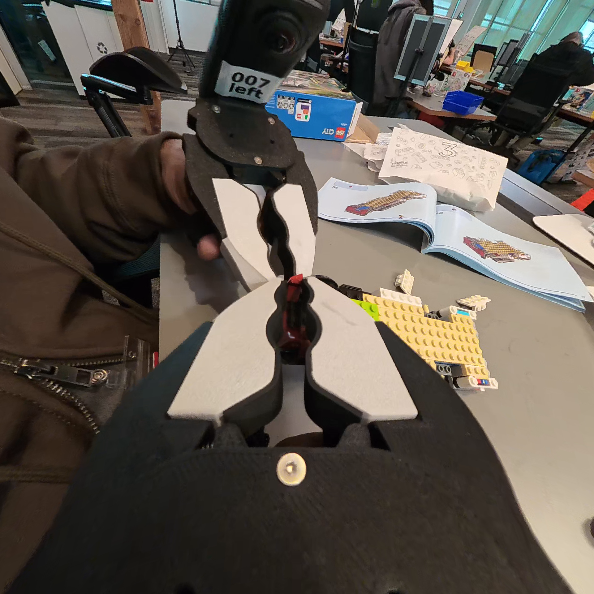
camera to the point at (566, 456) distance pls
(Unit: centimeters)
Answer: 18.3 cm
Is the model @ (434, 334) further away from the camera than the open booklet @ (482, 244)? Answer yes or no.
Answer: no
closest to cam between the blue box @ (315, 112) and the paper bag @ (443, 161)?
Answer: the paper bag
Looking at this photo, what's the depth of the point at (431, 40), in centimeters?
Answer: 154.4 cm
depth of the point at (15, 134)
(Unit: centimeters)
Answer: 22.1 cm
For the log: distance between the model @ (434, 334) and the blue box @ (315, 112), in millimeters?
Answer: 510 mm
